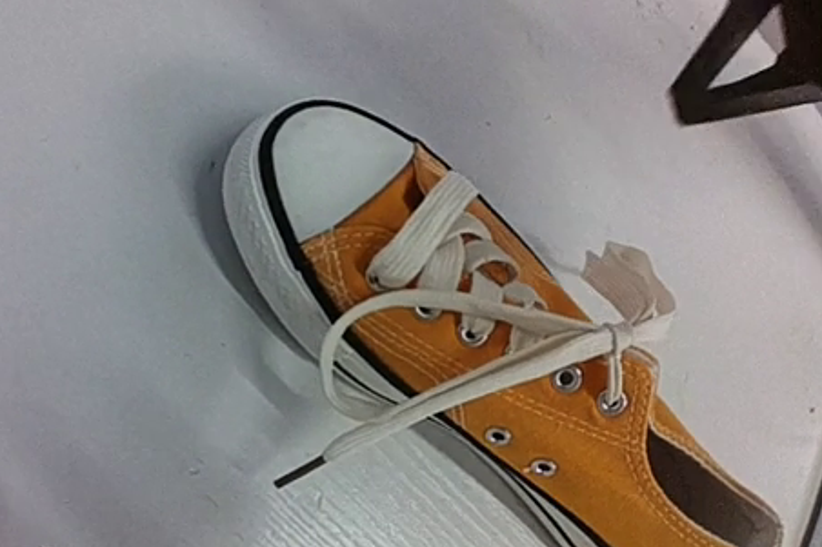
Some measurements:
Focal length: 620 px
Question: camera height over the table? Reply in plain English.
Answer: It's 210 millimeters up.

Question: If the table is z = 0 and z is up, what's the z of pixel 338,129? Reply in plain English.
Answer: Its height is 43 millimeters.

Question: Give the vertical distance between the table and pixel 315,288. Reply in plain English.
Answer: Its height is 35 millimeters.

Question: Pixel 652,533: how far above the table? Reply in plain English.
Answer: Its height is 51 millimeters.

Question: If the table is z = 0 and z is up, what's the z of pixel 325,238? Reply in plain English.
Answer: Its height is 42 millimeters.

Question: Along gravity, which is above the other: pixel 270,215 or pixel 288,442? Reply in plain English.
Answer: It's pixel 270,215.

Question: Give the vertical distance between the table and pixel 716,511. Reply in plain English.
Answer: It's 63 millimeters up.

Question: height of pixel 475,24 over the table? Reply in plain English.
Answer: It's 0 millimeters up.

